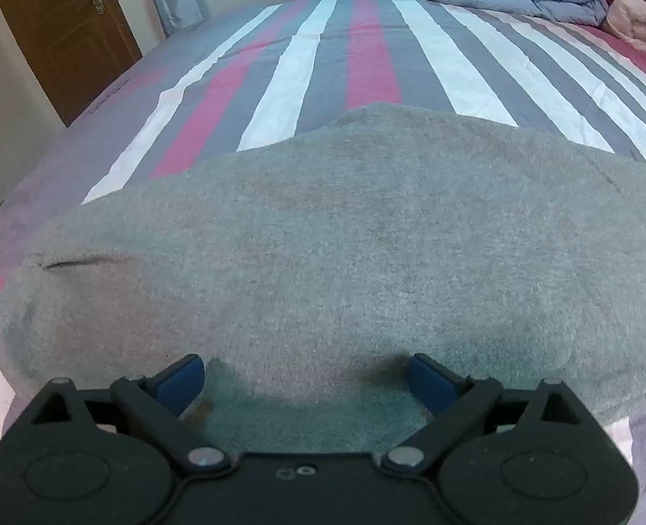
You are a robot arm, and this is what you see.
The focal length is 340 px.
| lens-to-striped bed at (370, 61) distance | 0.364 m |
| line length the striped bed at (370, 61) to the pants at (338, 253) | 0.309 m |
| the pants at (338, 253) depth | 0.183 m |
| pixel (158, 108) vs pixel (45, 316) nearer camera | pixel (45, 316) |
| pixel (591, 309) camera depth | 0.138 m |
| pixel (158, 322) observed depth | 0.173 m |
